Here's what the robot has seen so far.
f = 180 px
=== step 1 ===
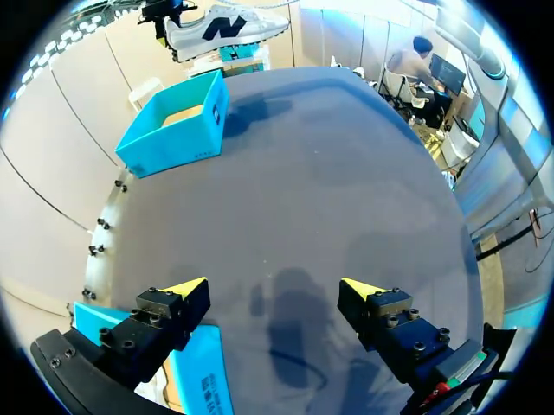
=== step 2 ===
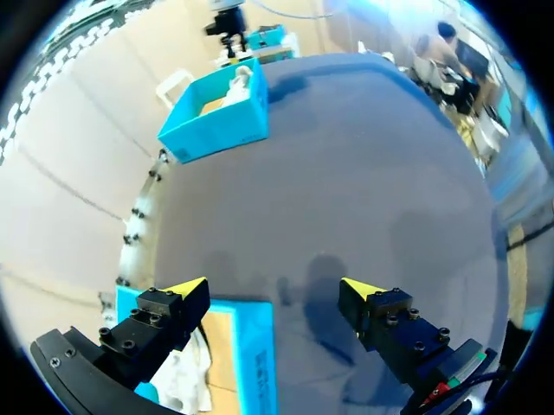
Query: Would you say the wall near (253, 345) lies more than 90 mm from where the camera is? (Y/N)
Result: Y.
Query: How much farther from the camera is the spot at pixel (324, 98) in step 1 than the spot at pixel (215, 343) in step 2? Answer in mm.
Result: 277 mm.
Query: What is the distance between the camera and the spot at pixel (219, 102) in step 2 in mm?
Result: 657 mm.
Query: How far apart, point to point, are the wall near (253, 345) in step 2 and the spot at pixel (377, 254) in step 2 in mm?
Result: 258 mm.
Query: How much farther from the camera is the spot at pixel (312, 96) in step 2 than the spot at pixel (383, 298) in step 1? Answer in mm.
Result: 451 mm.
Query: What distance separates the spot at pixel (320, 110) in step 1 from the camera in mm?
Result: 527 mm.
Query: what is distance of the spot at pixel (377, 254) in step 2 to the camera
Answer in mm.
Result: 292 mm.
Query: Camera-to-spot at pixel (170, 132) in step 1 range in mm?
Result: 359 mm.
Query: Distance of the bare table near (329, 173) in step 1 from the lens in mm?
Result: 399 mm.
